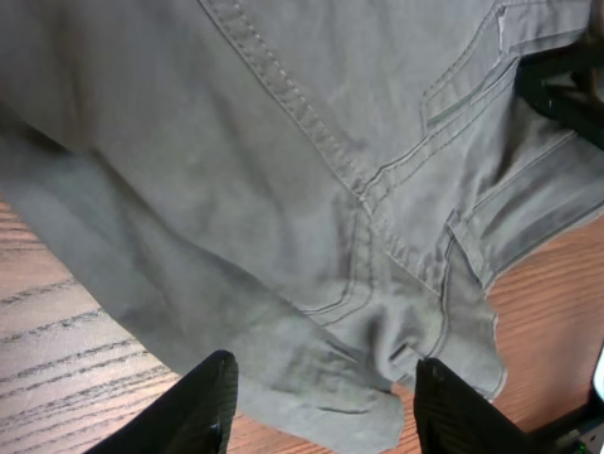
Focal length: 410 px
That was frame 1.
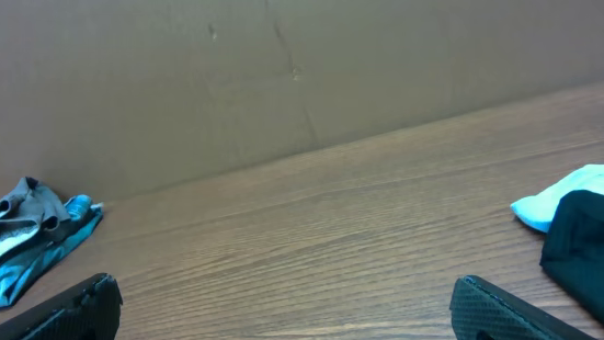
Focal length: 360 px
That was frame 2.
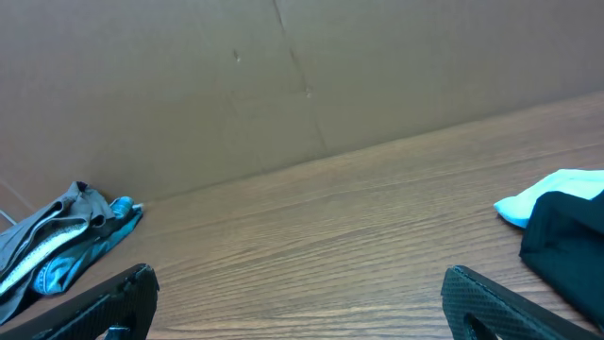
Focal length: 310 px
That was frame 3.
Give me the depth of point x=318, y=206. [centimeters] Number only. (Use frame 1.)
18.3
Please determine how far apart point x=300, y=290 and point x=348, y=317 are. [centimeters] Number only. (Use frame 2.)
6.1
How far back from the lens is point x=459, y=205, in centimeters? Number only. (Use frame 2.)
40.5
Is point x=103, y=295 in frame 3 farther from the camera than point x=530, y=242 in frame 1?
no
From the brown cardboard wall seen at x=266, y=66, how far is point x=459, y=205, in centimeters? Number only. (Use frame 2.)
37.0
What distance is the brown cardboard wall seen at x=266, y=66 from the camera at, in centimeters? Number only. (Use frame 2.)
59.3
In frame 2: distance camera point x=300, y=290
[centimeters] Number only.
36.1
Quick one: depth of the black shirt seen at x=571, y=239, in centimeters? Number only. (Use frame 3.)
26.5
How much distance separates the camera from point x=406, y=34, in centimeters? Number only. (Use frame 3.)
53.4
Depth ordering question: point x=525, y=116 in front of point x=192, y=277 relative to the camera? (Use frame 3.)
no
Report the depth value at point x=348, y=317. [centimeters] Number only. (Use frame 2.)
31.8
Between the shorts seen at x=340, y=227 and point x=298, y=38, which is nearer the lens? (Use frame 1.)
point x=298, y=38
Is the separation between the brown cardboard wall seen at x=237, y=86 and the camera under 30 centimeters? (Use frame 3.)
no
